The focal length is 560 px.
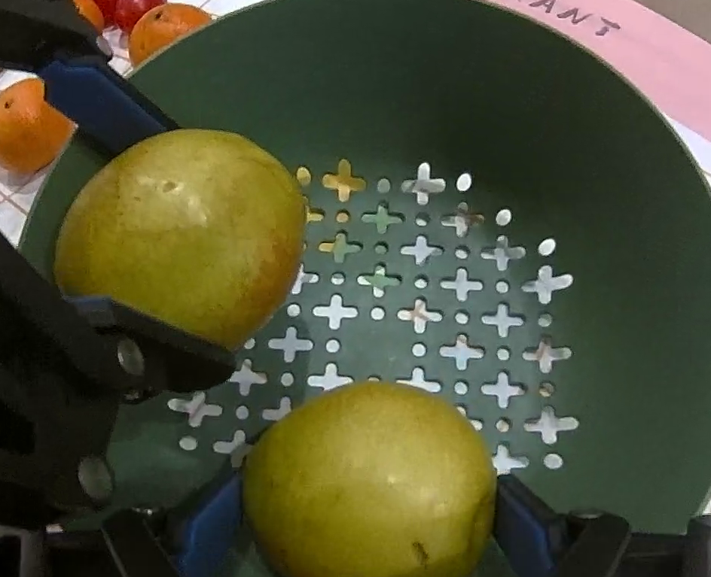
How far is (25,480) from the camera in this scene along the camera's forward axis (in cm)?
6.2

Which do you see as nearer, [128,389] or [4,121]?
[128,389]

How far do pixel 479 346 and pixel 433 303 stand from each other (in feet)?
0.078

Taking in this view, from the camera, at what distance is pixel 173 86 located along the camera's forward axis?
0.550 feet

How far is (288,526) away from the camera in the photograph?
0.114 m

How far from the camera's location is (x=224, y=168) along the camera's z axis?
132mm

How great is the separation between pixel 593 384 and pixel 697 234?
67 mm

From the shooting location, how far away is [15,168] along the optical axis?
22.8cm

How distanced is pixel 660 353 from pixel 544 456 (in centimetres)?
5.9

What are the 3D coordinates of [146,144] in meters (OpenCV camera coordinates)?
(-0.053, -0.038, 0.135)

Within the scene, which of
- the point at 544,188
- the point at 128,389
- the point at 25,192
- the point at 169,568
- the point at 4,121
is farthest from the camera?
the point at 25,192

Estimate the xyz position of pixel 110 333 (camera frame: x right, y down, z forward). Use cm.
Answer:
(-4.5, 0.8, 9.8)

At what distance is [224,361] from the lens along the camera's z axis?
13.2cm

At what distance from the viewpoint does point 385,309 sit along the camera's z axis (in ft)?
0.702

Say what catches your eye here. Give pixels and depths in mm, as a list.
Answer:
- pear (370, 496): 110 mm

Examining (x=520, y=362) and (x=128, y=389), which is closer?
(x=128, y=389)

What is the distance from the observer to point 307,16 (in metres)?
0.169

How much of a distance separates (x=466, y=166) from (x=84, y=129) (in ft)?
0.457
